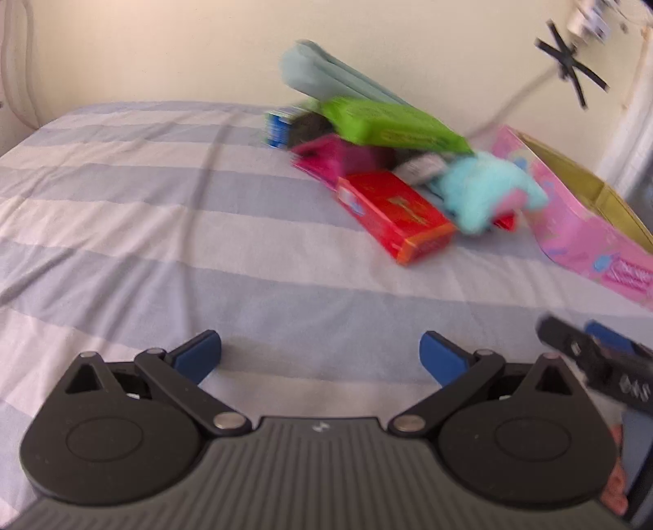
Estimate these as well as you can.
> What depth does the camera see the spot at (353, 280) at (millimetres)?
192
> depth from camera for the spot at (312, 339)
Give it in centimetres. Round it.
16
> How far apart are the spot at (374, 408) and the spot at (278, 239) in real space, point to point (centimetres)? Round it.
12
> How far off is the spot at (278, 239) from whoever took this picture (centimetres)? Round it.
21
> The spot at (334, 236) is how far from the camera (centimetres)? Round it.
22
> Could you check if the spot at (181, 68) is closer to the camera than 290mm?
no
